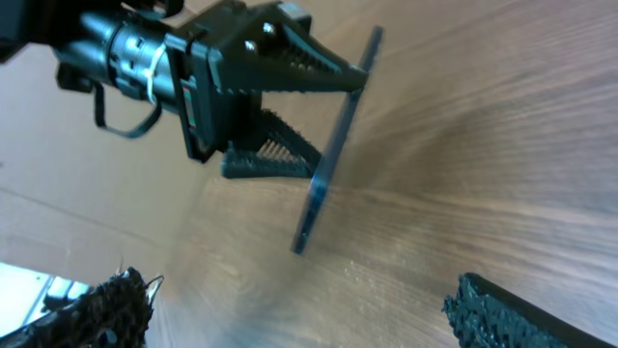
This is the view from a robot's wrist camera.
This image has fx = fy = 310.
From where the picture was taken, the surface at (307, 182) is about 0.481 m away.
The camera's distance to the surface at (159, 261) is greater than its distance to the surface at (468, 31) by 0.529 m.
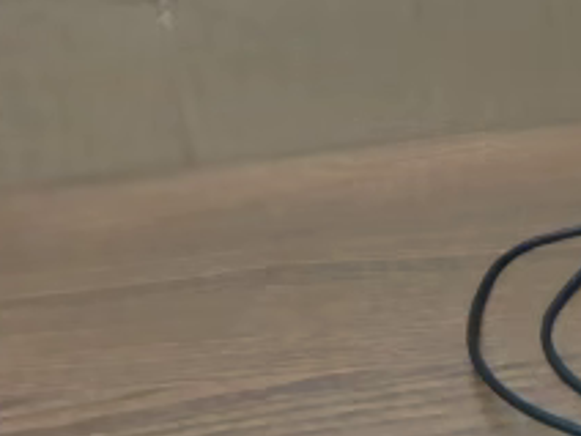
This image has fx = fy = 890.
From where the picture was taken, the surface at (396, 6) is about 0.599 m away.
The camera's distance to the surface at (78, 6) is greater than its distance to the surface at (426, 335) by 0.200 m.
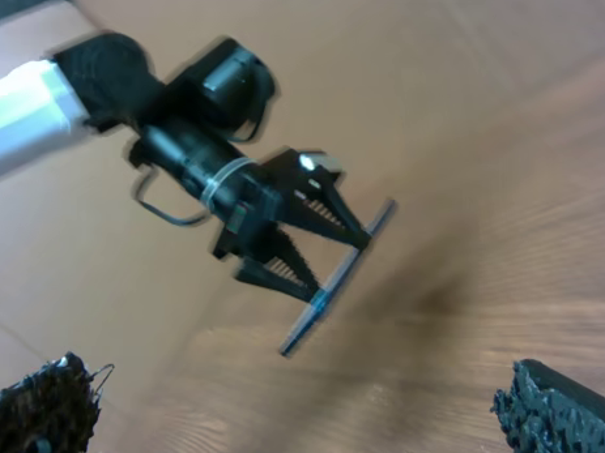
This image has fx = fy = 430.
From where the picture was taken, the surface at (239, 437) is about 0.510 m away.
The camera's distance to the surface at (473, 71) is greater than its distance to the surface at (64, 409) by 0.531 m.
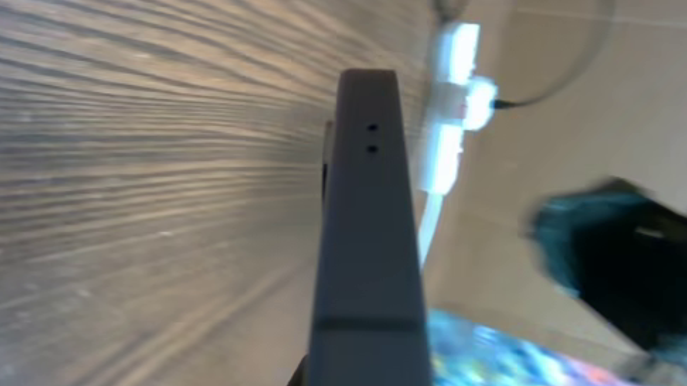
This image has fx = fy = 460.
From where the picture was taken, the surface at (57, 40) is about 0.143 m away.
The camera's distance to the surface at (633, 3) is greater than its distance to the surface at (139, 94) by 0.592 m.
